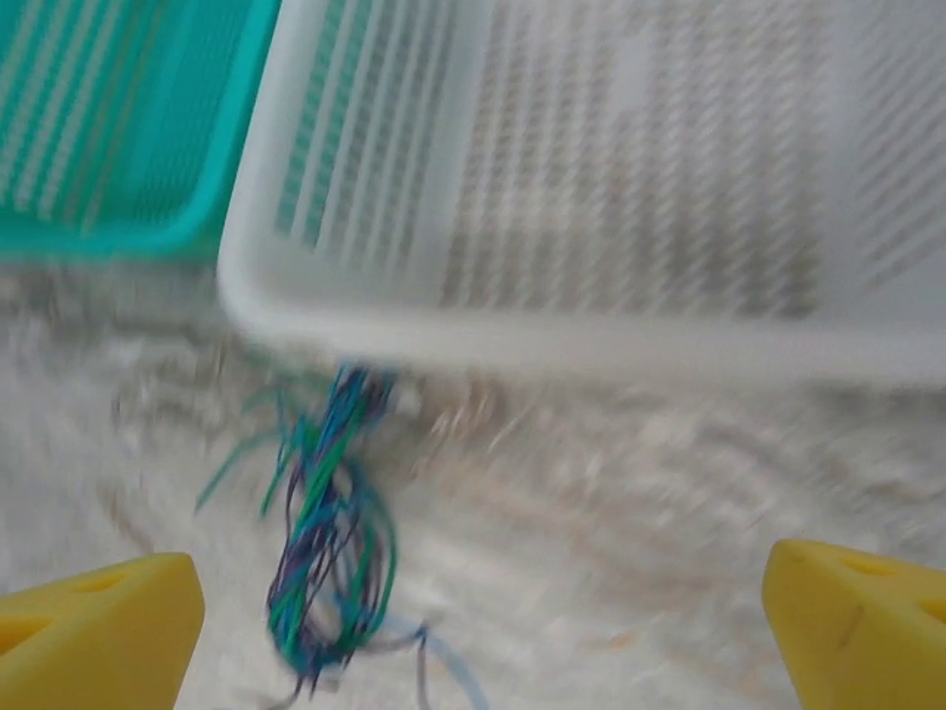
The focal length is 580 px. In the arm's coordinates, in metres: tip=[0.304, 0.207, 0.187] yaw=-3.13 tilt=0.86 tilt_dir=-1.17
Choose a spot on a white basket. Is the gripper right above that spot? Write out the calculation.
White basket: pixel (572, 185)
Going straight down, the gripper lands at: (642, 561)
Gap right in the picture ≈ -0.012 m
Gap up in the picture ≈ 0.176 m
Picture right, in the arm's axes = (cos(yaw), sin(yaw)) = (cos(-3.13), sin(-3.13)) = (-1.000, -0.012)
Picture up, in the arm's axes = (-sin(yaw), cos(yaw)) = (0.012, -1.000)
Move = gap right × picture right + gap up × picture up = -0.012 × (-1.000, -0.012) + 0.176 × (0.012, -1.000) = (0.014, -0.176) m
New position = tip + move = (0.304, 0.207) + (0.014, -0.176) = (0.318, 0.031) m
Distance to move = √(0.014² + (-0.176)²) = 0.177 m
Lined up (within 0.02 m)? 0.177 ≥ 0.02, so no
